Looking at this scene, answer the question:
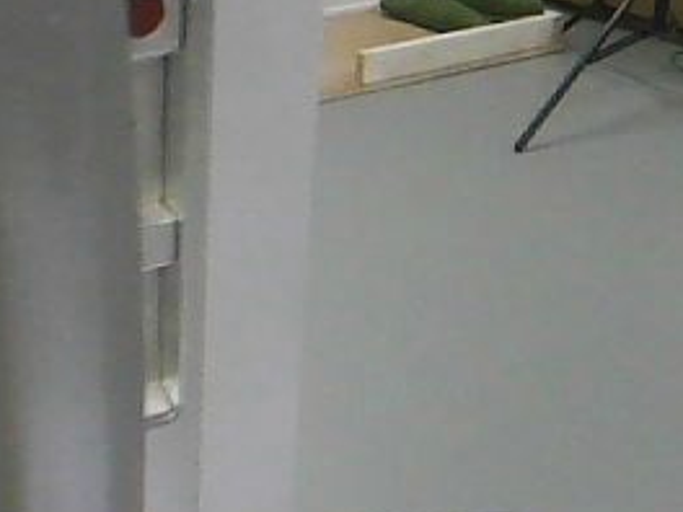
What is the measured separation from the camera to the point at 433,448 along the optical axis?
6.095 ft

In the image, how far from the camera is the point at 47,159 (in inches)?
8.99

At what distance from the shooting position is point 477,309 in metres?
2.237

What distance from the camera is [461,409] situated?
1955 mm

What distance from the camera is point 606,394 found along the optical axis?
2.020 m

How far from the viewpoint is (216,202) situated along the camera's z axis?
264 millimetres

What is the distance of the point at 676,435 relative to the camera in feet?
6.352

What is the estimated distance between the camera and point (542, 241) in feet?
8.137
